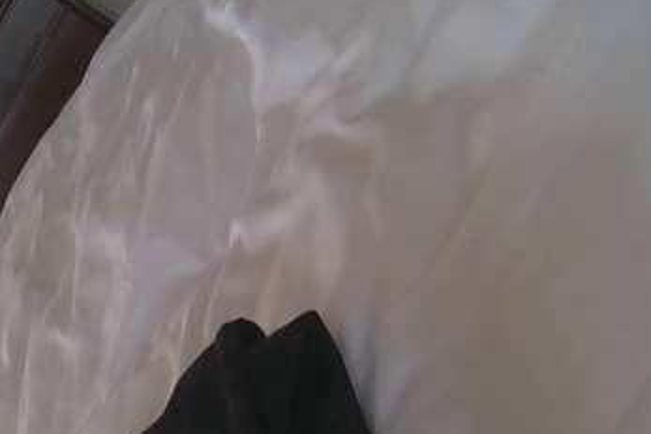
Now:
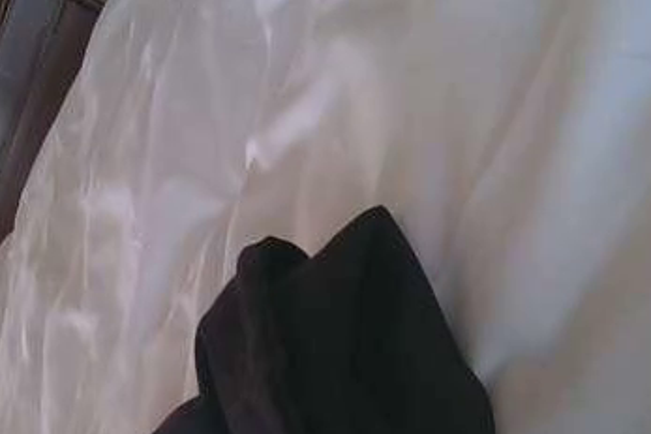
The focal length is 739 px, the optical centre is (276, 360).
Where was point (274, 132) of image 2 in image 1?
[256, 224]
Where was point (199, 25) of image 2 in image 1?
[201, 102]
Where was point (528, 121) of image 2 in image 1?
[428, 278]
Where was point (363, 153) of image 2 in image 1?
[319, 264]
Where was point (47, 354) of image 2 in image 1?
[30, 364]
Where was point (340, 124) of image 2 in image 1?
[306, 235]
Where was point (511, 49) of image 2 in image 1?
[425, 222]
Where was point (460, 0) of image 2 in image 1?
[400, 172]
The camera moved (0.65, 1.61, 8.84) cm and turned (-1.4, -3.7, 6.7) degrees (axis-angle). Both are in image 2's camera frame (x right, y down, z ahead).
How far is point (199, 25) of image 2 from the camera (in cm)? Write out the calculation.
Same point in image 1: (201, 102)
Lens distortion: small
Corrected for the turn = (201, 102) rotated by (1.4, 3.7, -6.7) degrees = (218, 91)
Disparity in y = 91 - 25 = 66 px
Pixels from centre = 91 - 360 = -269 px
Depth = (focal length × move down - pixels from centre × move ahead) / disparity = (739 × 1.61 - (-269) × 8.84) / 66 = (1189.79 - (-2377.96)) / 66 = 3567.75 / 66 = 54.1 cm
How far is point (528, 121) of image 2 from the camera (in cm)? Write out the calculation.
Same point in image 1: (428, 278)
Lens distortion: small
Corrected for the turn = (428, 278) rotated by (1.4, 3.7, -6.7) degrees = (467, 238)
Disparity in y = 238 - 121 = 117 px
Pixels from centre = 238 - 360 = -122 px
Depth = (focal length × move down - pixels from centre × move ahead) / disparity = (739 × 1.61 - (-122) × 8.84) / 117 = (1189.79 - (-1078.48)) / 117 = 2268.27 / 117 = 19.4 cm
